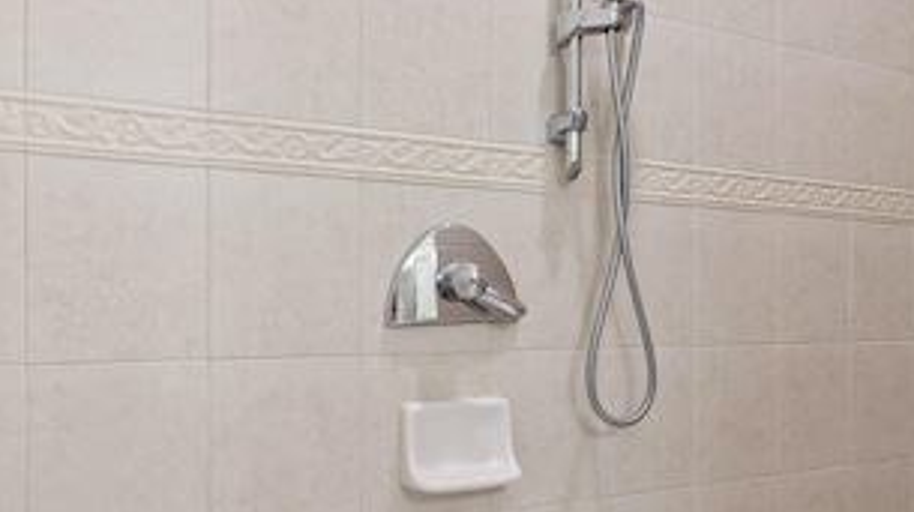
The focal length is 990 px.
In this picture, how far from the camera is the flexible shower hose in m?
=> 1.42 metres
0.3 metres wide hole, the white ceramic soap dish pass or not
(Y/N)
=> Y
